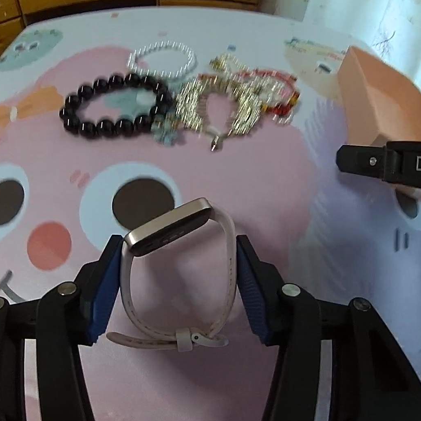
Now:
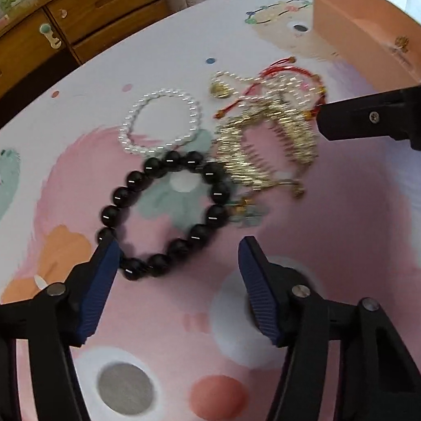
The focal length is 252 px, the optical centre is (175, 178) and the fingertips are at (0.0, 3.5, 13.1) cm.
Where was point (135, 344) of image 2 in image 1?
[34, 172]
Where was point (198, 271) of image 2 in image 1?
[109, 149]
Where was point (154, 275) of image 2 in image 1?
[83, 137]
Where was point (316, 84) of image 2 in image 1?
[293, 97]
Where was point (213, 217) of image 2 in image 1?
[141, 121]
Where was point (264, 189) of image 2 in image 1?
[191, 130]
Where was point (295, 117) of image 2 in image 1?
[253, 101]
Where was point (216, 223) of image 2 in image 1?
[141, 127]
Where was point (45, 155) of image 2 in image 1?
[78, 45]
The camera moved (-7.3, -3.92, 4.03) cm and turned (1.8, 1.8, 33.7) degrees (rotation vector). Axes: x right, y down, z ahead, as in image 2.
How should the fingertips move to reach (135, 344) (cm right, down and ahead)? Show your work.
In image 1: (34, 172)
Lens distortion: too large to triangulate
Depth by eye ~ 13.1 cm
Right of the camera ~ -2.5 cm
Down from the camera ~ 10.4 cm
From the fingertips = (right, down, depth) - fingertips = (-2.5, 10.4, 13.1) - (0.0, 3.5, 13.1) = (-2.5, 6.9, 0.0) cm
Between the fingers? no
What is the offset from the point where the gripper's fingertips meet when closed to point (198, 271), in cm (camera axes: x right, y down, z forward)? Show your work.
In image 1: (109, 149)
Lens distortion: small
With the camera's turn undone = (109, 149) rotated by (-1.8, -1.8, -33.7) degrees = (98, 200)
Parallax in x = 98 - 198 = -100 px
Pixels from centre = 98 - 175 = -77 px
Depth = (focal length * move right - pixels from centre * move ahead) / parallax = (252 * (-7.3) - (-77) * 4.03) / (-100) = (-1839.6 - (-310.31)) / (-100) = -1529.29 / (-100) = 15.3 cm
Right of the camera ~ 1.4 cm
Down from the camera ~ 5.9 cm
From the fingertips = (right, down, depth) - fingertips = (1.4, 5.9, 15.3) - (0.0, 3.5, 13.1) = (1.4, 2.4, 2.2) cm
Between the fingers? no
